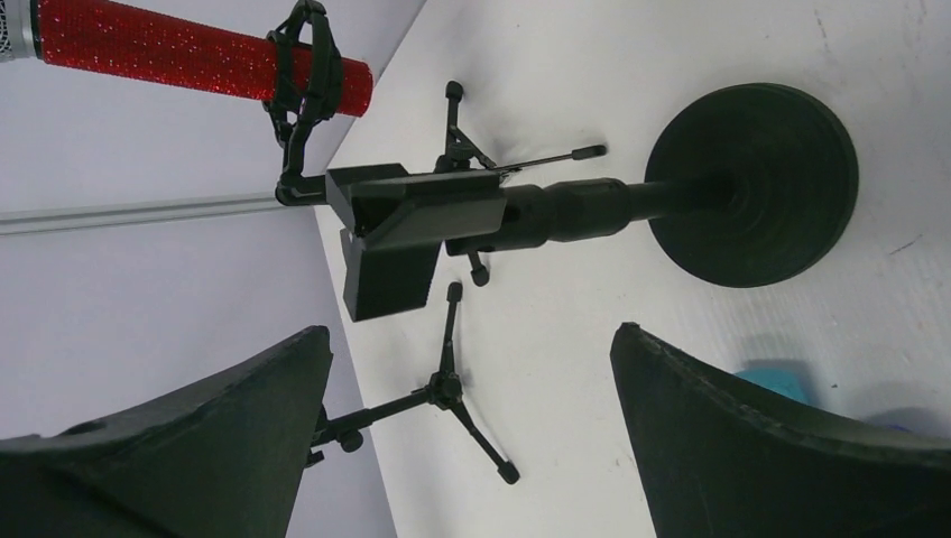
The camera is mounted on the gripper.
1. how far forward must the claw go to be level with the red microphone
0.180 meters
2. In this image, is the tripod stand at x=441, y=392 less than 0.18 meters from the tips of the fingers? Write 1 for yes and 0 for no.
0
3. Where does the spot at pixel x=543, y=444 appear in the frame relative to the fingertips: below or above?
below
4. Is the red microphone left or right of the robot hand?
left
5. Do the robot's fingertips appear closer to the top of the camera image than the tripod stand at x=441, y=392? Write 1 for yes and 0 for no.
1
